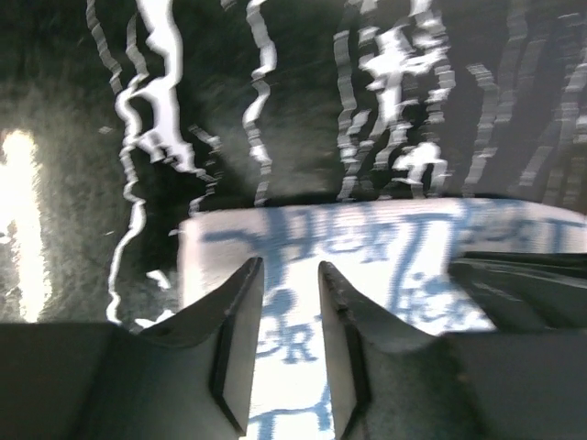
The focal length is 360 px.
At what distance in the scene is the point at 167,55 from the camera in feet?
0.415

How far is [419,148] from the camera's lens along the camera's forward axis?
0.185 metres

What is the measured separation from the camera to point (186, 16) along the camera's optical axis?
12.5 centimetres

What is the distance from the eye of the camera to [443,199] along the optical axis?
0.654ft

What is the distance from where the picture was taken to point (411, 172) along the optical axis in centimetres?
18.8

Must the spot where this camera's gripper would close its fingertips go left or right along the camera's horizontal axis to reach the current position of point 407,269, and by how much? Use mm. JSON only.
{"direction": "right", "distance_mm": 64}

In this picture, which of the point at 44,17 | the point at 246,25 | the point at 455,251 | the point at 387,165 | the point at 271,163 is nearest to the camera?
the point at 44,17

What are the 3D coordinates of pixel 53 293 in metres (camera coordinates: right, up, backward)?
(-0.093, -0.027, -0.137)

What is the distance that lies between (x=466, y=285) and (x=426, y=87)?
4.34 inches

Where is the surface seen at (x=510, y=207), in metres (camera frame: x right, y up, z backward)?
(0.130, 0.009, -0.214)

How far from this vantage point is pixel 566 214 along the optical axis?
23.2cm

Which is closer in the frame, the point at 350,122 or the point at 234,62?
the point at 234,62

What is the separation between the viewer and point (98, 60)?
11.9 centimetres

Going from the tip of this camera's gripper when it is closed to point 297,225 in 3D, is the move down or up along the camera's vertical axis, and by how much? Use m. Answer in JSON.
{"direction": "up", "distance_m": 0.019}

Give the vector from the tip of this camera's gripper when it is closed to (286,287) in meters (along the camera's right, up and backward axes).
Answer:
(-0.002, -0.011, -0.022)

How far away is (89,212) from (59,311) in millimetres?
43

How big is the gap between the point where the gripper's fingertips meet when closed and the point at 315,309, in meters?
0.041

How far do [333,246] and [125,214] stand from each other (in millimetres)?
92

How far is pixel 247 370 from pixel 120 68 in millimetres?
108

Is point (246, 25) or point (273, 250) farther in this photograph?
point (273, 250)

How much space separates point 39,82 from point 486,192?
0.742ft

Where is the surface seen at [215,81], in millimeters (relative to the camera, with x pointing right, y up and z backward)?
(-30, 54, -135)

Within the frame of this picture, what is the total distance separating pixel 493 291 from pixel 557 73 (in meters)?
0.135

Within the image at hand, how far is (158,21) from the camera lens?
0.122m

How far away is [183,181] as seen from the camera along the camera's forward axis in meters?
0.143

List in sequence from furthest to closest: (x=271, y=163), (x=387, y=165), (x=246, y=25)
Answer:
(x=387, y=165), (x=271, y=163), (x=246, y=25)

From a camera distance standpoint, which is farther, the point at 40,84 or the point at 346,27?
the point at 346,27
